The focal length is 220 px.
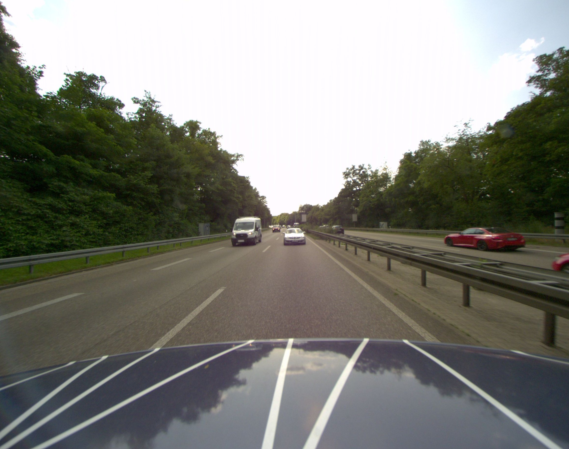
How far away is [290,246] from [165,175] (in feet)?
45.7

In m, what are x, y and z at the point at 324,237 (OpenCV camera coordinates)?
(3.71, 1.17, 20.44)

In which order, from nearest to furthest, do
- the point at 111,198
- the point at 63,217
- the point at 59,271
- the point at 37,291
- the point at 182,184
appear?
the point at 37,291 → the point at 59,271 → the point at 63,217 → the point at 111,198 → the point at 182,184

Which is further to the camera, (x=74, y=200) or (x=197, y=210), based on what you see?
(x=197, y=210)

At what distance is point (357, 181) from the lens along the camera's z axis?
204ft

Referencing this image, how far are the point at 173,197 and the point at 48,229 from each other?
1012 centimetres

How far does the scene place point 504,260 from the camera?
412 inches

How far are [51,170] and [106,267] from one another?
6183 mm

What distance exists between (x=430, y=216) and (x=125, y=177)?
3669 centimetres

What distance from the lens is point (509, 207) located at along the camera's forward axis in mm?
19561

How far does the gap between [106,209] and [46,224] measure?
11.3 feet

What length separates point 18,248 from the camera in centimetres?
925

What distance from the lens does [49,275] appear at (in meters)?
8.21

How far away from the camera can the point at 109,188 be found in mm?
16182

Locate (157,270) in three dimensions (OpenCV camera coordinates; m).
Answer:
(-5.24, 1.92, 9.38)

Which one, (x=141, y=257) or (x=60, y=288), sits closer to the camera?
(x=60, y=288)

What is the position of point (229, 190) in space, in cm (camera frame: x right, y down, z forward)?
(-827, -510, 3393)

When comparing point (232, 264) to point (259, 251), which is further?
point (259, 251)

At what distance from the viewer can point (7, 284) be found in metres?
7.01

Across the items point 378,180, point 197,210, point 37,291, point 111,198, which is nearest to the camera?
point 37,291

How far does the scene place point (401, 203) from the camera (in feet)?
113

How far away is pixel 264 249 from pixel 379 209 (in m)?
39.5

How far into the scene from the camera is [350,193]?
63.8 m
